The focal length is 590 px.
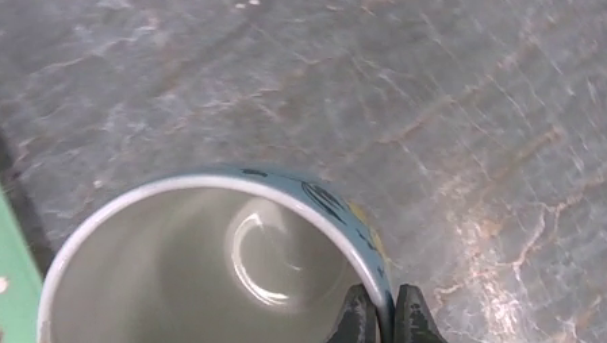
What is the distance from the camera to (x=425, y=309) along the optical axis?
0.386 feet

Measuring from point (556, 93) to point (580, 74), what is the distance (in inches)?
0.73

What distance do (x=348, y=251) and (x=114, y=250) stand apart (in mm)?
63

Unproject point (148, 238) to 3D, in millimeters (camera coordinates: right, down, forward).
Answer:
(-41, 19, 166)

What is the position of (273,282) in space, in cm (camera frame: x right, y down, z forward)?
(-0.9, 3.6, 19.1)

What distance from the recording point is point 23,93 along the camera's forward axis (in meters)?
0.314

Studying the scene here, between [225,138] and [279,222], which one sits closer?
[279,222]

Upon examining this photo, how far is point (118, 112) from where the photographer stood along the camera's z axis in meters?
0.314

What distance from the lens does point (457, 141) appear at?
0.317m

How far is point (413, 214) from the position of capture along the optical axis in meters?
0.316

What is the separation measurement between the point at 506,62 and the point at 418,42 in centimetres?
5.1

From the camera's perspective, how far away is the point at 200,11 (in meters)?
0.316

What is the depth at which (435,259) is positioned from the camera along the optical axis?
315 millimetres

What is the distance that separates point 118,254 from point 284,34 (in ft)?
0.619

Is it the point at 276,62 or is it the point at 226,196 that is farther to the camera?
the point at 276,62

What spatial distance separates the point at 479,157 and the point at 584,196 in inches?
2.66

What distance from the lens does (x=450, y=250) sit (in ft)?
1.036

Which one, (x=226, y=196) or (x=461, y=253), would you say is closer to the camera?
(x=226, y=196)

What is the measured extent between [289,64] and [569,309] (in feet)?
0.688

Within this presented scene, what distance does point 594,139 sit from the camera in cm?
31.8

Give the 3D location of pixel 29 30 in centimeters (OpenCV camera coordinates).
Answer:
(-13.1, -6.7, 31.5)
